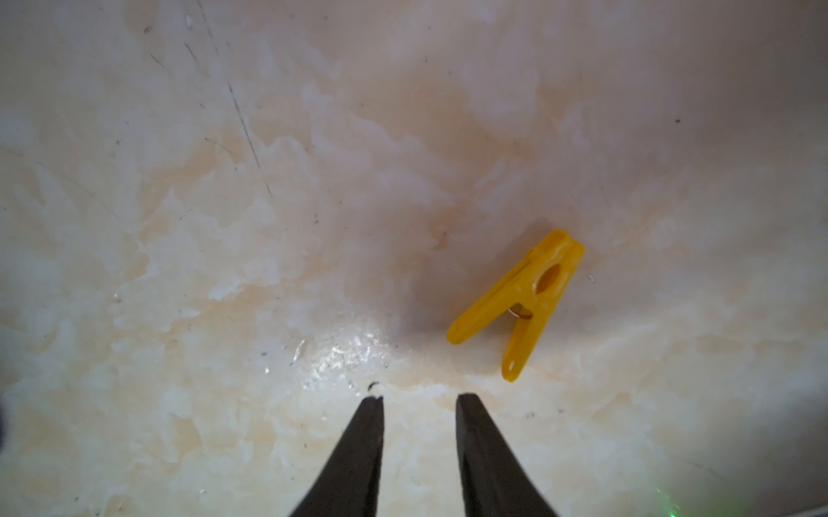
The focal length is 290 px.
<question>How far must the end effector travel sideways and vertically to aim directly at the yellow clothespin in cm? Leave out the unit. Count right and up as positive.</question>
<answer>(+3.6, +3.1)</answer>
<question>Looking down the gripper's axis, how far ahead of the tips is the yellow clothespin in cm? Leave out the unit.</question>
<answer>2.7</answer>
